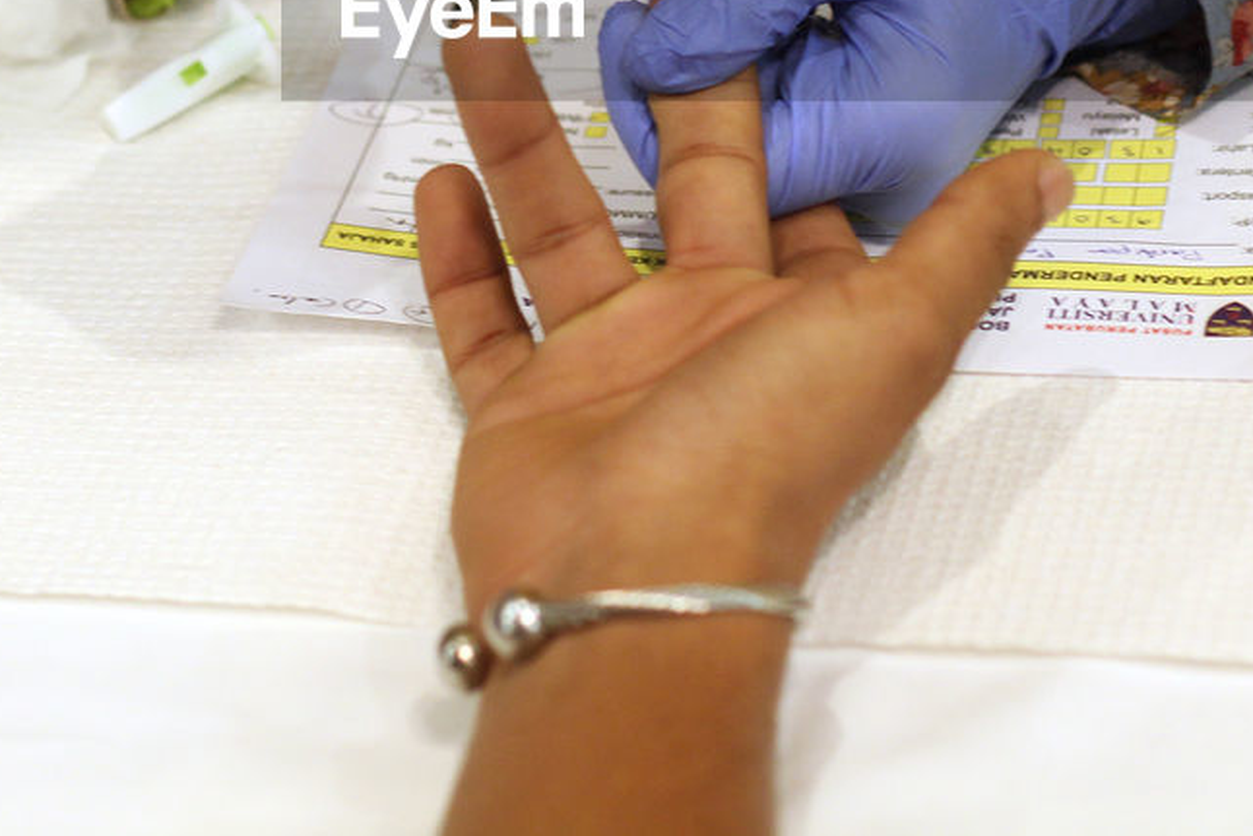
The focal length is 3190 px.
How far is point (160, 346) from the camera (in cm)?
57.9
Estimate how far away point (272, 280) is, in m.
0.585
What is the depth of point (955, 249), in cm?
53.0
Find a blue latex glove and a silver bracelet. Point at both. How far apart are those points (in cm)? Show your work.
Blue latex glove: pixel (900, 2), depth ≈ 57.4 cm
Silver bracelet: pixel (584, 611), depth ≈ 49.8 cm
Offset across the image ≈ 11.0 cm
Depth offset = 57.4 − 49.8 = 7.6 cm
Distance = √(offset across the image² + depth offset²) = √(11.0² + 7.6²) = 13.4 cm
